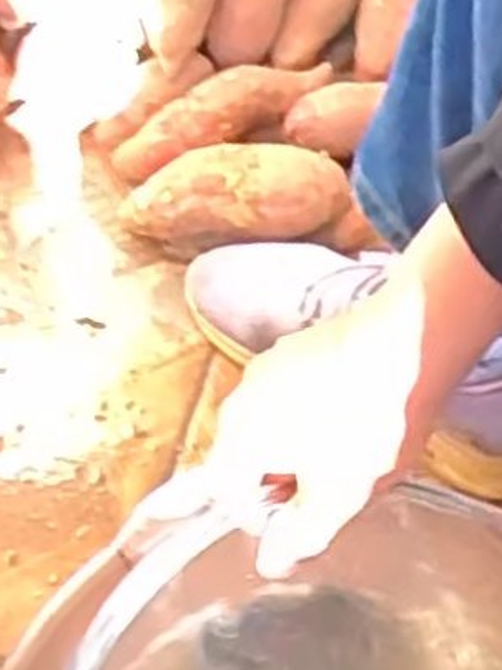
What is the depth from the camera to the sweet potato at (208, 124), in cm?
82.1
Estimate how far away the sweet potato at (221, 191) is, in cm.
77.1
